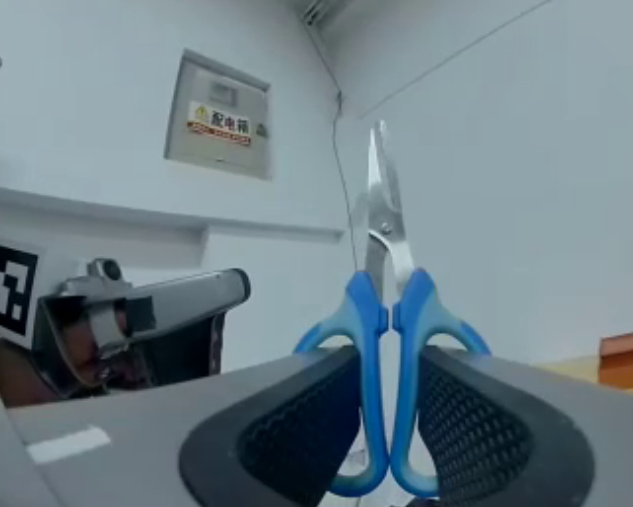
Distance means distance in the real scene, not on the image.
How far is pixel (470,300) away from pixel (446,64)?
around 111.4 centimetres
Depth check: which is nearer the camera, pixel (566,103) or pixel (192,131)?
pixel (566,103)
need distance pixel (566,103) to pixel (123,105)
around 165.2 centimetres
